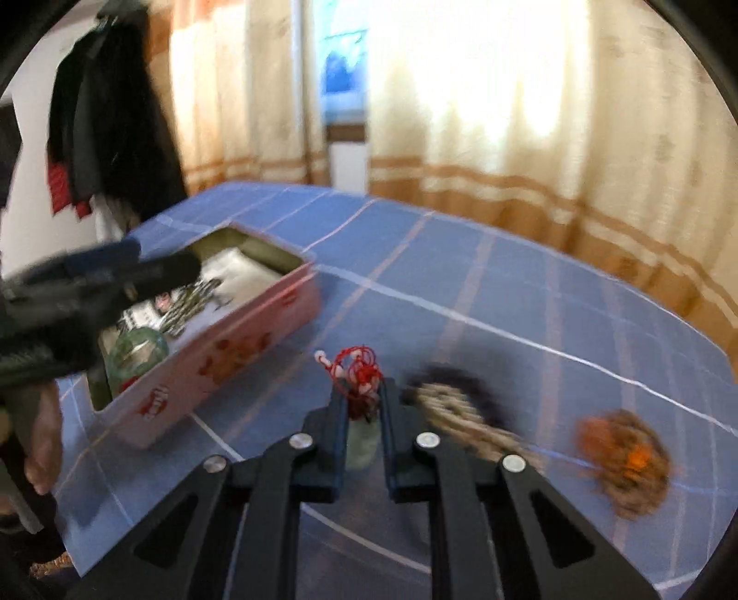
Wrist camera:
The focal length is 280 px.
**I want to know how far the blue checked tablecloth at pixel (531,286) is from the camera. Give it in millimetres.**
256 millimetres

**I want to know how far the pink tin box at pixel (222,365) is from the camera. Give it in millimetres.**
176 millimetres

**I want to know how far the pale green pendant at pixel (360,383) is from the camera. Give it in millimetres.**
108 millimetres

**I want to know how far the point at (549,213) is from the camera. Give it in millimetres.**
542 millimetres

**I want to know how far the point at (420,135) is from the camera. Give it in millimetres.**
623 millimetres

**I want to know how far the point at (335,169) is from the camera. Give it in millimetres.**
848 millimetres

